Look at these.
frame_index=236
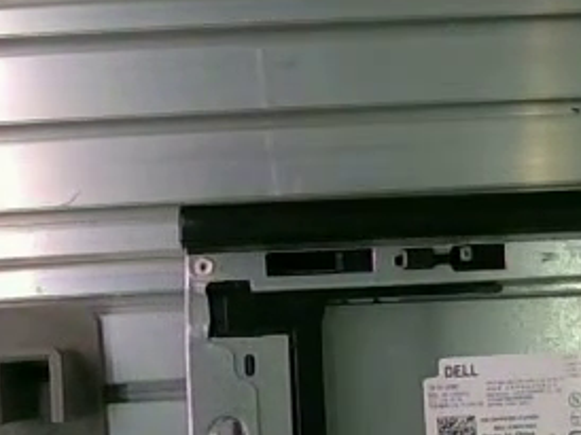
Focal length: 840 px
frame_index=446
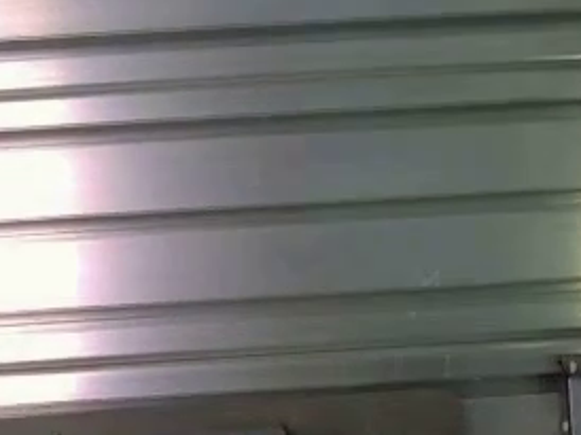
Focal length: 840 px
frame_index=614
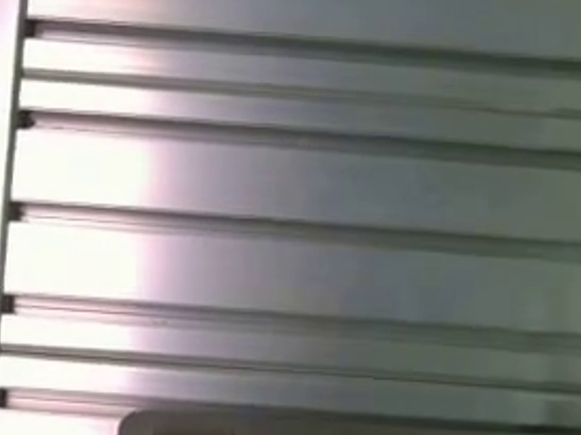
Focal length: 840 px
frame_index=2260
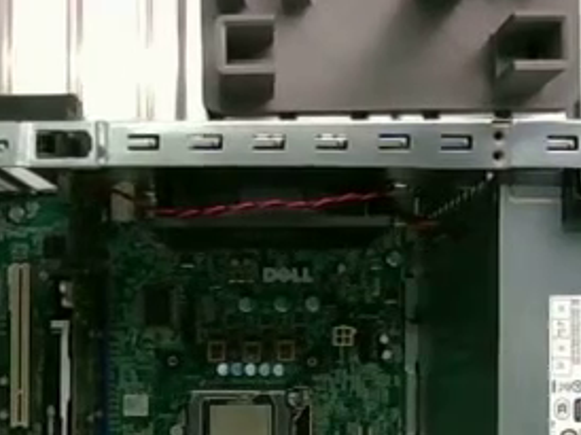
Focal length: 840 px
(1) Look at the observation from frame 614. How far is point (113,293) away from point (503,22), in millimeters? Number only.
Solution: 206
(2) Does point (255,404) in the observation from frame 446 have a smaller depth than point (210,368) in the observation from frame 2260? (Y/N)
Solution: Y.
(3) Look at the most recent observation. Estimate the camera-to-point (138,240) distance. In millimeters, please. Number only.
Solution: 448
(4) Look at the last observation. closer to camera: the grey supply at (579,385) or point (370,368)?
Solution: grey supply at (579,385)
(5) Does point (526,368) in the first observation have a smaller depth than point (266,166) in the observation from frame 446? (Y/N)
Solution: Y.
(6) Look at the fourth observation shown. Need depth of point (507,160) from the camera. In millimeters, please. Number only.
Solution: 306
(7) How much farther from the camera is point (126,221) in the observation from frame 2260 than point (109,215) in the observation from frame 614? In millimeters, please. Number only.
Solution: 88
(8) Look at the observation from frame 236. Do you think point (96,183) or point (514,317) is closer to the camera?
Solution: point (514,317)
